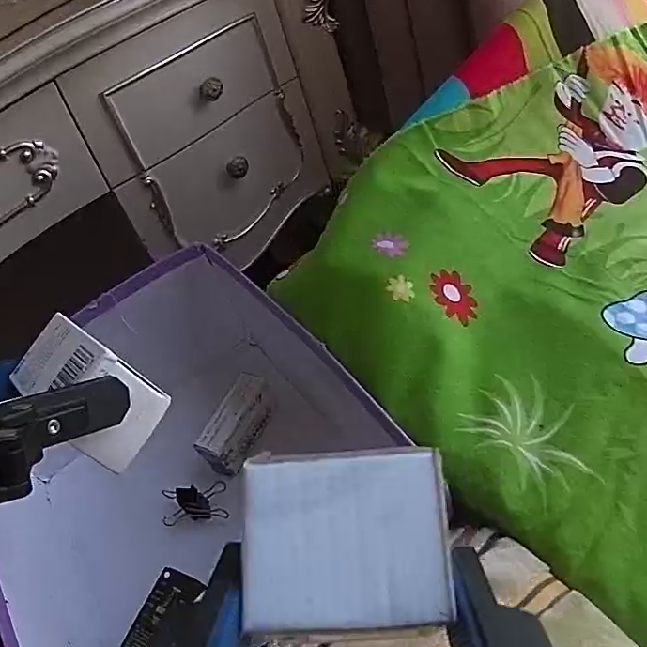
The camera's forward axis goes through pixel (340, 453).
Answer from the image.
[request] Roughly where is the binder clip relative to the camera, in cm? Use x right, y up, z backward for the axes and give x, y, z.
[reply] [-11.8, -7.1, -41.5]
